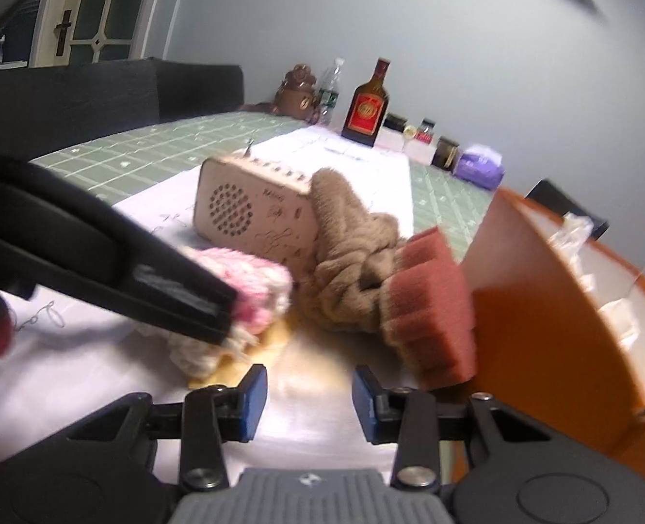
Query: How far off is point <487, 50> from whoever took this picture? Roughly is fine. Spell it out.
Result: ninety-two centimetres
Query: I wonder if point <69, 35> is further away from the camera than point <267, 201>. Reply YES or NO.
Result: YES
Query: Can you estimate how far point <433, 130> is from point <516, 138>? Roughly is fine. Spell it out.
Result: twenty-nine centimetres
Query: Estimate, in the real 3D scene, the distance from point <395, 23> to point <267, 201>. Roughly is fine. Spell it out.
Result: one hundred three centimetres
